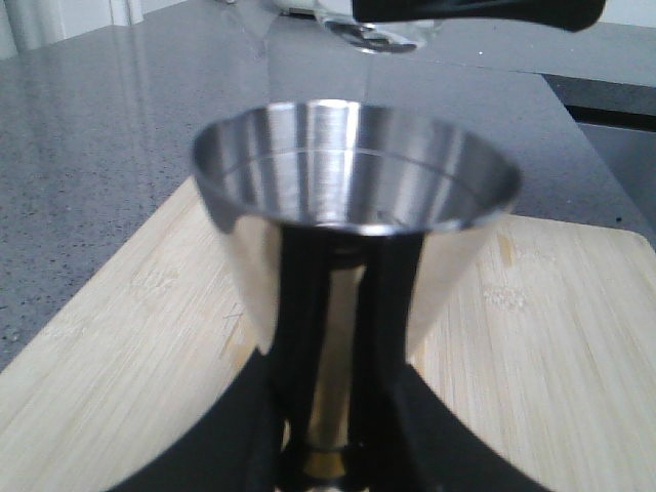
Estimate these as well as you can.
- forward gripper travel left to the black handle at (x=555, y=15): 65mm.
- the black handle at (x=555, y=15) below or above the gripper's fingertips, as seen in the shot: Above.
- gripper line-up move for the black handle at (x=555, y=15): 68mm right, 77mm up.
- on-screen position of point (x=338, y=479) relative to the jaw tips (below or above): Below.
